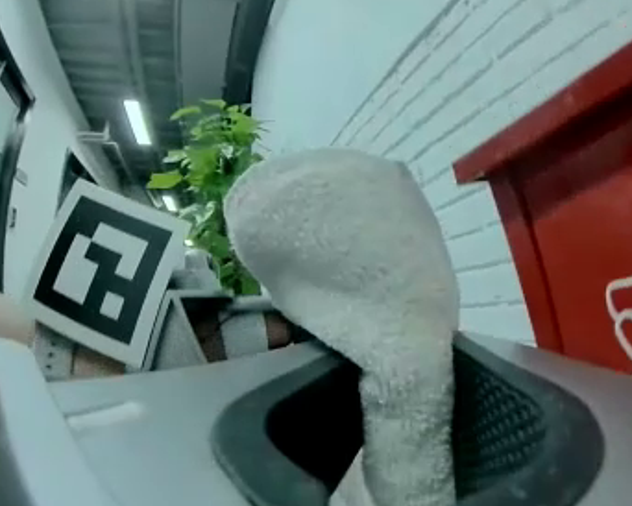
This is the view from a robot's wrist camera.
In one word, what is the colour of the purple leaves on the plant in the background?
Green

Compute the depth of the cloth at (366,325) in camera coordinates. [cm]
9.2 centimetres.

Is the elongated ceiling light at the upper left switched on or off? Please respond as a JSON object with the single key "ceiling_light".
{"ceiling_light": "on"}

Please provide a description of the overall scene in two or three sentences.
A pale, fluffy piece of material stands up from a dark-rimmed opening in a light grey surface in the foreground. Behind it are a black-and-white square marker, a leafy plant and a painted brick wall, with a red box-like object on the right. The setting appears to be indoors, with lighting fixed to the ceiling.

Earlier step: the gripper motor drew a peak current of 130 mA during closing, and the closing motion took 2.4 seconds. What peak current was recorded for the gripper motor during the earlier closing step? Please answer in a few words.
A peak of 130 mA.

